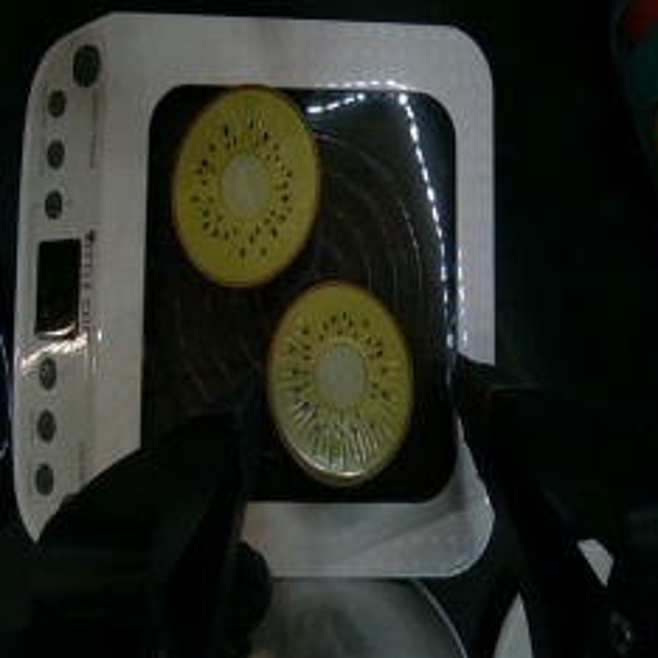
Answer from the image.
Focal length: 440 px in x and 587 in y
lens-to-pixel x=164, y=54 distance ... 16.1cm
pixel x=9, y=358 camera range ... 17.2cm
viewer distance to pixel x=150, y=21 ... 16.2cm
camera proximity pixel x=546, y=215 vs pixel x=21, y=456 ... pixel x=21, y=456
